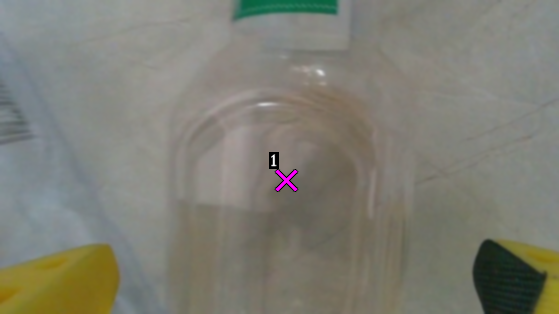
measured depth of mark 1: 5.2 inches.
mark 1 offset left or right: Left 0.1 inches.
